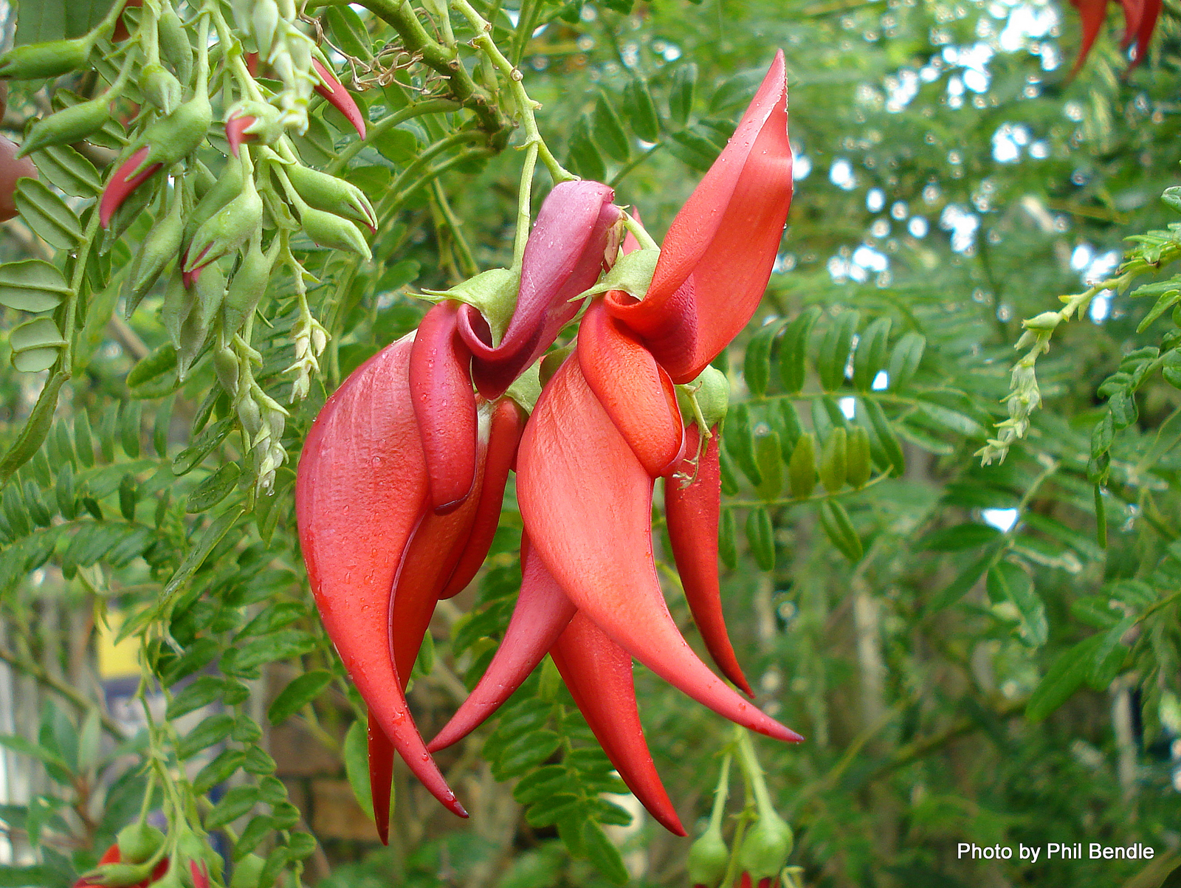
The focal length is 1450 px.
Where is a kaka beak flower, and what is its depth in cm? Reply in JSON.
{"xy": [429, 475], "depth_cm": 17.8}
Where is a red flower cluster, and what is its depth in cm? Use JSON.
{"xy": [568, 466], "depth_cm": 17.4}
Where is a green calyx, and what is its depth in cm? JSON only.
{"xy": [486, 297], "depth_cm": 18.8}
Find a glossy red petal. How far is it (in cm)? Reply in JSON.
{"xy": [366, 535], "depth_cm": 17.7}
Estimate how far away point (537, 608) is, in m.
0.179
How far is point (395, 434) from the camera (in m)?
0.181
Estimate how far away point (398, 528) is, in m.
0.178
